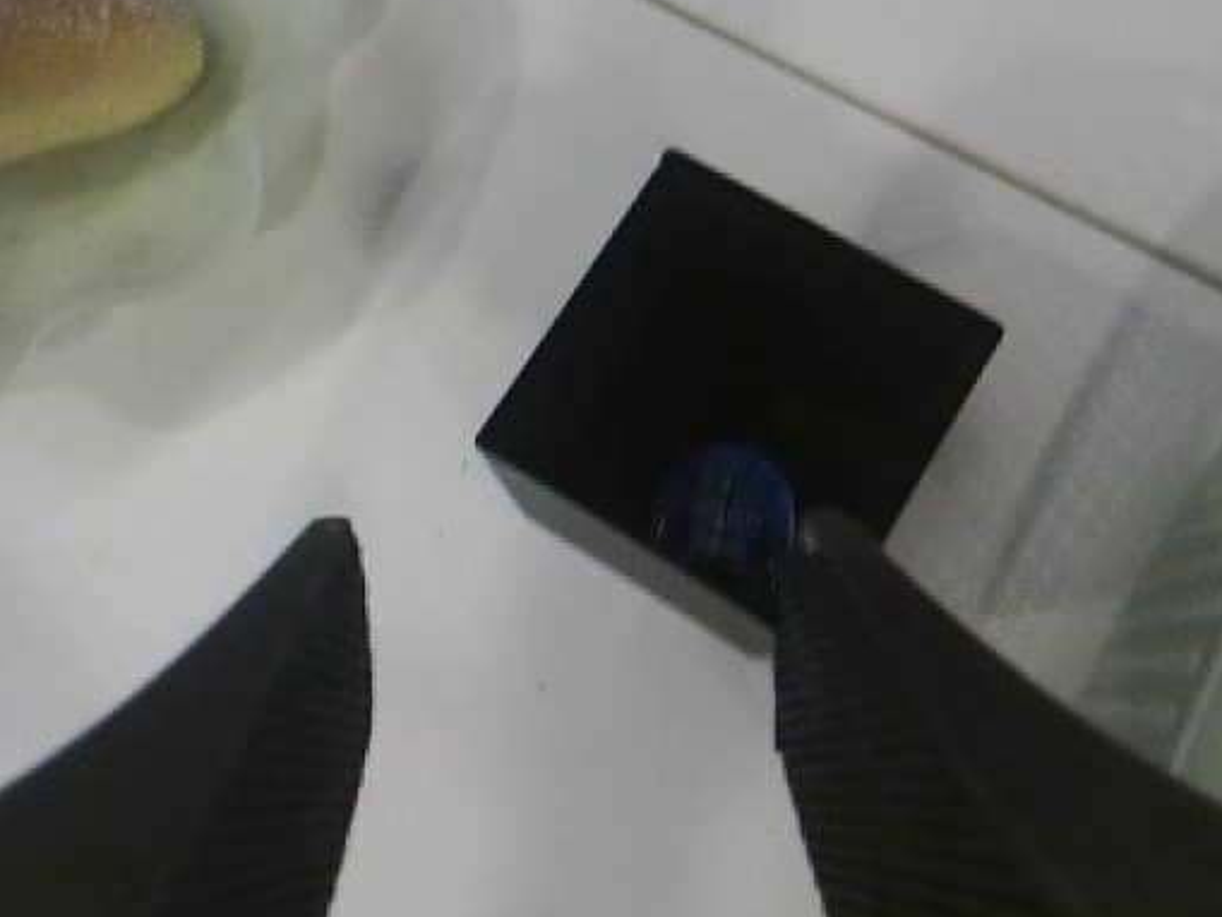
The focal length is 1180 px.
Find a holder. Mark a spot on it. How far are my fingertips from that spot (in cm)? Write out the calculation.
Where the fingertips would meet: pixel (567, 547), depth ~ 12.1 cm
Holder: pixel (743, 373), depth ~ 21.9 cm
Ahead = object depth - fingertip depth = 21.9 - 12.1 = 9.8 cm
Right of the fingertips ~ 3.2 cm
Down from the fingertips ~ -1.2 cm
Distance = sqrt(ahead**2 + right**2 + down**2) = sqrt(9.8**2 + 3.2**2 + (-1.2)**2) = 10.4 cm
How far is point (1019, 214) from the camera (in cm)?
33.6
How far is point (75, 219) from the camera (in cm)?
34.1
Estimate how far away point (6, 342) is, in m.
0.31
